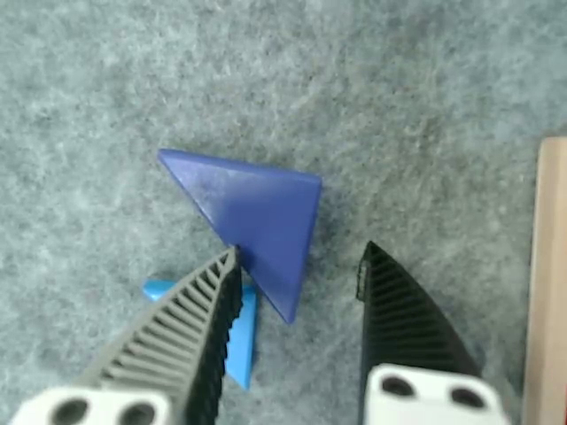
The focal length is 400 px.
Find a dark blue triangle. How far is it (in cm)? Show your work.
Position in the image: (258, 208)
Endpoints: (221, 239), (306, 173)
Apparent span = √((306 - 221)² + (239 - 173)²) = 108 px
True span ≈ 2.9 cm
Depth = focal length · true span / apparent span = 400 · 2.9 / 108 = 10.7 cm
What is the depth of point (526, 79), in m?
0.11
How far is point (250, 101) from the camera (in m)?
0.11
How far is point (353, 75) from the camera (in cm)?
10.8
